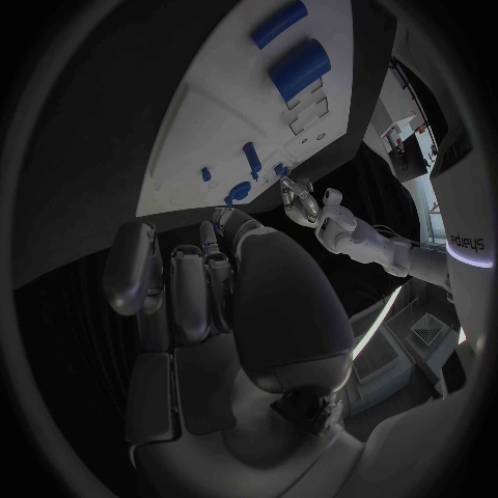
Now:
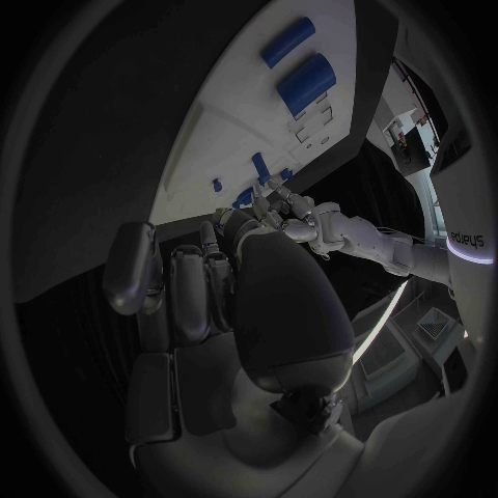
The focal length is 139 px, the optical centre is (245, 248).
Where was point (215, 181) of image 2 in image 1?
[204, 169]
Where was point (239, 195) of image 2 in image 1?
[231, 189]
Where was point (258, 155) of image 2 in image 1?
[250, 145]
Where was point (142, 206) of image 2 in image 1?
[129, 194]
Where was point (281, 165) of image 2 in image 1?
[275, 159]
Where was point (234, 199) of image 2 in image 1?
[227, 194]
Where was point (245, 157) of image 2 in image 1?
[235, 146]
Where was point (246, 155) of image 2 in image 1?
[237, 144]
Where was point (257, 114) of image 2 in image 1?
[248, 100]
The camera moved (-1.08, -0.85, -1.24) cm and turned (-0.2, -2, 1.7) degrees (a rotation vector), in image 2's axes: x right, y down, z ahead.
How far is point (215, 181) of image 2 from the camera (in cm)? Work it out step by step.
Same point in image 1: (204, 169)
Lens distortion: too large to triangulate
Estimated depth ~ 20.2 cm
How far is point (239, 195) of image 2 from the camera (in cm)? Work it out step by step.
Same point in image 1: (231, 189)
Lens distortion: too large to triangulate
Estimated depth ~ 35.2 cm
